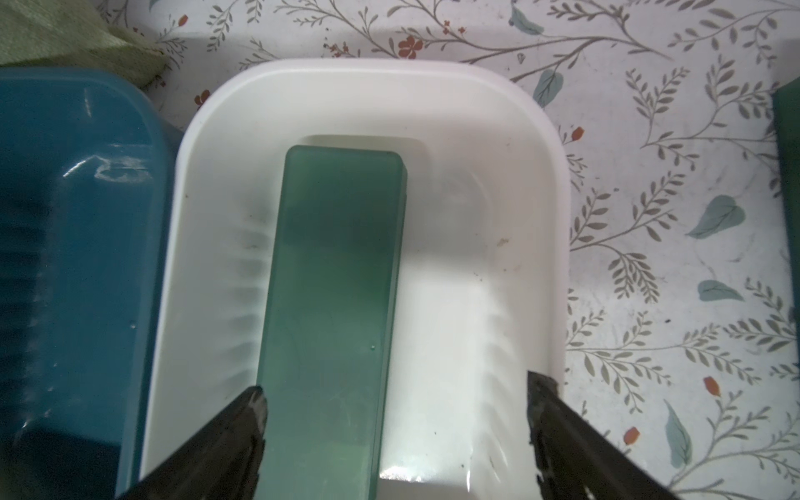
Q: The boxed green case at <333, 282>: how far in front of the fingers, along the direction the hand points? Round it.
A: 0.06 meters.
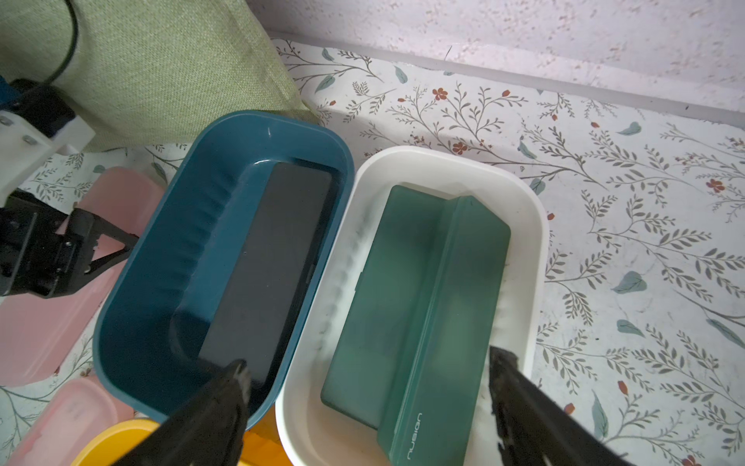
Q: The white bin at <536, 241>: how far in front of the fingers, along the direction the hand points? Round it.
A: 0.12 meters.
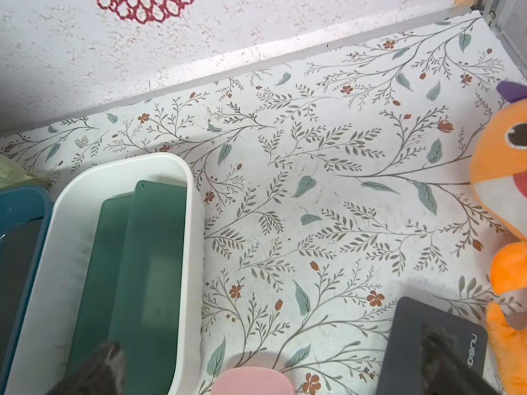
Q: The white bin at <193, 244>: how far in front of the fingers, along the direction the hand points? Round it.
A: 0.19 meters.
